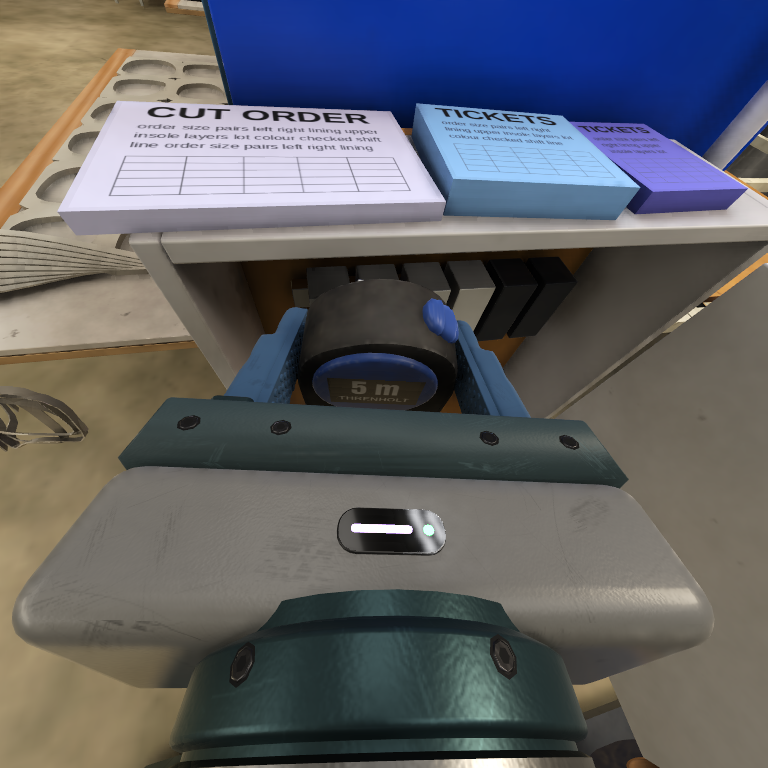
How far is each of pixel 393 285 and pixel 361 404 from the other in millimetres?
56

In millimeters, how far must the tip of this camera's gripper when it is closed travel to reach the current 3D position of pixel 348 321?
53

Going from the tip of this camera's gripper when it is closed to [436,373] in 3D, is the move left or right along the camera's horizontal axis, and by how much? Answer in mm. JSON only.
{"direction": "right", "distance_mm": 24}

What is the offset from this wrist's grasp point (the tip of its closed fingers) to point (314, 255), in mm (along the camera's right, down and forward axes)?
(-39, -50, 21)

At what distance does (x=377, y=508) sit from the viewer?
0.056 metres

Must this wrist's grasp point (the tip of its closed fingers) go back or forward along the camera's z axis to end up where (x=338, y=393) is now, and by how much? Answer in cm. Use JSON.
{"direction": "back", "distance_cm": 3.1}

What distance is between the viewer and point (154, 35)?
4.362 meters

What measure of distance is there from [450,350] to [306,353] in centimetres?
5.5

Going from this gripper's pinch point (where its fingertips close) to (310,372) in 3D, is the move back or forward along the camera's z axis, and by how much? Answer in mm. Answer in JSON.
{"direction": "back", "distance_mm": 41}

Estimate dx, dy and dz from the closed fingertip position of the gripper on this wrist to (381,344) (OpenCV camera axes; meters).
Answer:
(0.002, 0.015, -0.057)

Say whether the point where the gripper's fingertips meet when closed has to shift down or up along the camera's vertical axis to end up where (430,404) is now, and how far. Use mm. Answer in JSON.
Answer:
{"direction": "down", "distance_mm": 38}

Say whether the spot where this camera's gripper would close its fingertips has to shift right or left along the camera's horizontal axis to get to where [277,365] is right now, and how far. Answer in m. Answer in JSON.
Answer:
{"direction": "left", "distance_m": 0.037}

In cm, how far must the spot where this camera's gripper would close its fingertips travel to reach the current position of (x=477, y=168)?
12.7

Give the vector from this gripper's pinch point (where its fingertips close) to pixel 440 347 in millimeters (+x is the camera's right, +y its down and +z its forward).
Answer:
(24, 15, -51)

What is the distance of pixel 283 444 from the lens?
0.067 m

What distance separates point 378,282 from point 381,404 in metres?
0.055

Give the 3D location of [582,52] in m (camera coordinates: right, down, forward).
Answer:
(0.170, -0.284, 0.259)

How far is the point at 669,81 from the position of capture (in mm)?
290

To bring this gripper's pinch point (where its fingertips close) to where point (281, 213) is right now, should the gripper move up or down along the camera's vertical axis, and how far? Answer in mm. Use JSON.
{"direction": "up", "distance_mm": 67}

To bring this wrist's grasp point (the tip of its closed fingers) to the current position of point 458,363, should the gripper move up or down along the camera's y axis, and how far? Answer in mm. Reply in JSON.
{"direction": "down", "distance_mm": 19}
